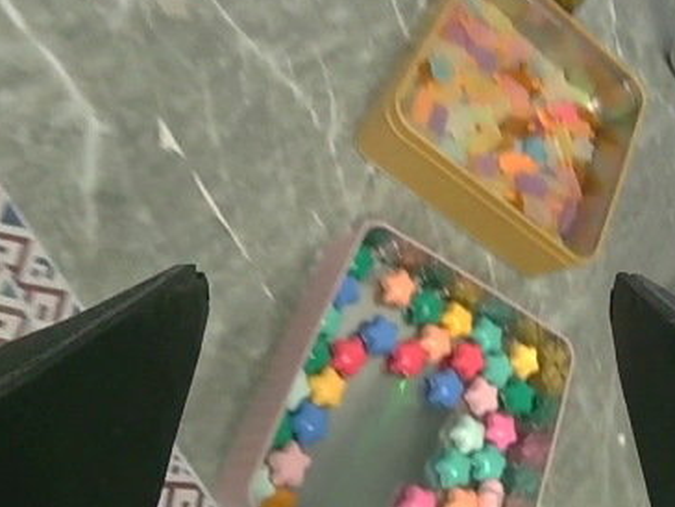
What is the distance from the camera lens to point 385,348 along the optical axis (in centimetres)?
44.5

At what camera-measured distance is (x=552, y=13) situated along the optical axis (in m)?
0.536

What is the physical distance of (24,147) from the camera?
0.402 m

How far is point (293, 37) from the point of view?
1.602 feet

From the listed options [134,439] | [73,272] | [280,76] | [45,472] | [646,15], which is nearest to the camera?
[45,472]

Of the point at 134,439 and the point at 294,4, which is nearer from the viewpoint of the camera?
the point at 134,439

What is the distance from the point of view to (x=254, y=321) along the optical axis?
17.05 inches

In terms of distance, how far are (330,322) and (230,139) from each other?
5.03 inches

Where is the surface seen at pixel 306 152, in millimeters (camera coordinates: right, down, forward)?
(-20, -66, 473)

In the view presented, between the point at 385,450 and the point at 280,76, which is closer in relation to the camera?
the point at 385,450

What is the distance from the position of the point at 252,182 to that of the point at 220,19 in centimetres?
11.0

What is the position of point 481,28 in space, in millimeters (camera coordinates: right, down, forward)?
(111, -174, 543)

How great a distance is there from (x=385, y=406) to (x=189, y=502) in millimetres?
126

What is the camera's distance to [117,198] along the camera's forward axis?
1.366 feet

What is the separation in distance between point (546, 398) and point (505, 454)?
45 millimetres

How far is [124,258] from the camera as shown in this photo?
41.1cm

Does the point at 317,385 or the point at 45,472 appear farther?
the point at 317,385

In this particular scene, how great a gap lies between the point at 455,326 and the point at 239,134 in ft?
0.604

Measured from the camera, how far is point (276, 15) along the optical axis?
19.16 inches

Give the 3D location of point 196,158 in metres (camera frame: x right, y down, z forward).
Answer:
(-0.082, -0.057, 0.441)

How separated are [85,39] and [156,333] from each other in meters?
0.347

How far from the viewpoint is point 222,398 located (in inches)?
16.37

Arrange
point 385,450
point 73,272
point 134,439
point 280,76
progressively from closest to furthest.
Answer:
1. point 134,439
2. point 73,272
3. point 385,450
4. point 280,76
